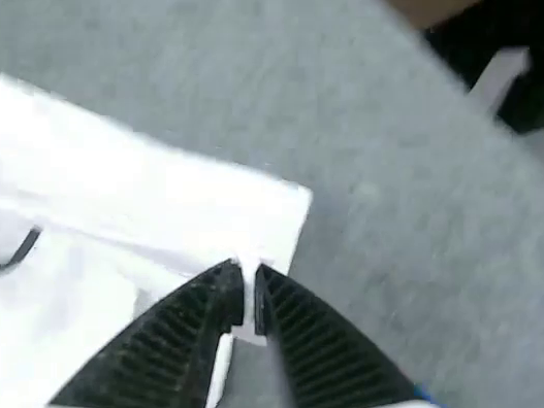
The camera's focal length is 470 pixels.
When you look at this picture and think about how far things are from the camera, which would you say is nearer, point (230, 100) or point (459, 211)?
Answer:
point (230, 100)
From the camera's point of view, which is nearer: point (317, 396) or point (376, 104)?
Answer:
point (317, 396)
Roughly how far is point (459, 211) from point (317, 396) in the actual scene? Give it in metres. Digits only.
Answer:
0.256
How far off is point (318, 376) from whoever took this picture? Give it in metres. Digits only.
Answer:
0.091
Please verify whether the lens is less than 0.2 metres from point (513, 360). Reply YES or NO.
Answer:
NO
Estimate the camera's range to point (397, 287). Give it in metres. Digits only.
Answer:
0.291
